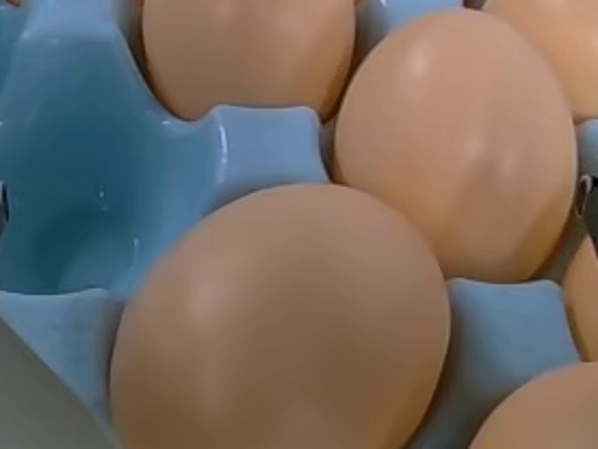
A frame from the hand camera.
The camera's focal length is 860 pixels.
The distance between the lens and the spot at (68, 57) is 15.5 cm.
The segment joining the spot at (488, 348) and the spot at (196, 280) has a length of 4.3 cm.
The camera sees the spot at (488, 348) at a depth of 12.5 cm.
